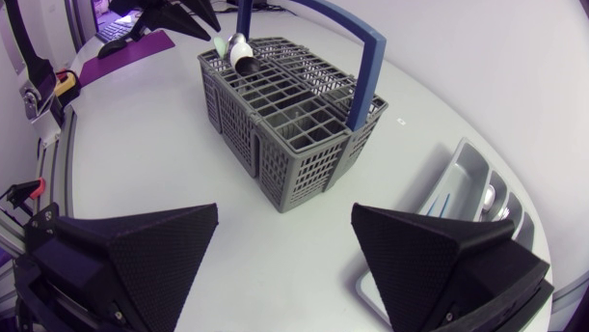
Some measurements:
* **the point at x=328, y=221 to the point at x=214, y=265 depth separation (centimetres):** 5.4
* **direct distance the point at x=436, y=161–the point at x=328, y=221 (centimetres):** 26.3
* **the point at x=282, y=137 camera depth (centimetres):** 17.7
* **range the point at x=138, y=184 to the point at x=214, y=265 (centimetres):** 16.2
* **distance from camera to the point at x=138, y=184 (centimetres):** 25.4
* **straight-line distance the point at x=320, y=55 to the point at x=281, y=193 (centimetres):** 47.3
* **the point at x=436, y=161 vs the point at x=320, y=55 closest:** point at x=436, y=161
